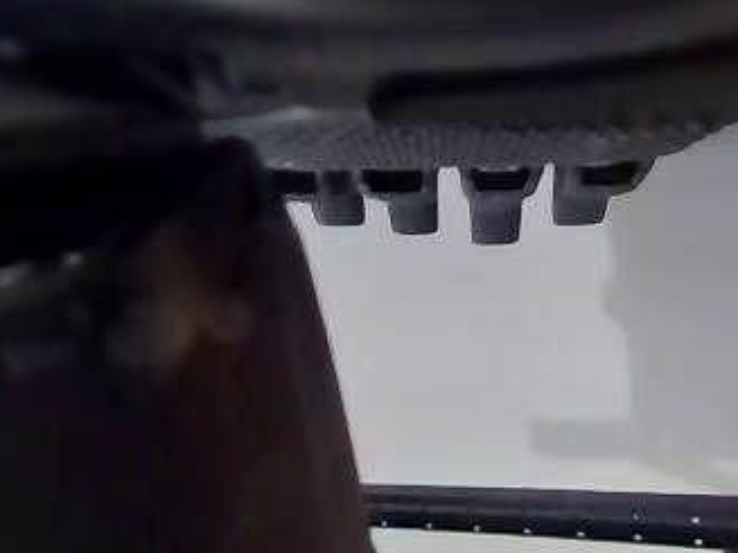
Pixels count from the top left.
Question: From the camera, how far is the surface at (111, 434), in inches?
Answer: approximately 2.2 inches

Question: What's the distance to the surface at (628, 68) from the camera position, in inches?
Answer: approximately 2.7 inches

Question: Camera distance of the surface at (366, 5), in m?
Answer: approximately 0.062 metres

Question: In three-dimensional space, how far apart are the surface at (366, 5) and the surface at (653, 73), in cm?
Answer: approximately 3.0 centimetres

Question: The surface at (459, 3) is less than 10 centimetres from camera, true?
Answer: yes

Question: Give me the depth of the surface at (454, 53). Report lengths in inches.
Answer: approximately 2.6 inches

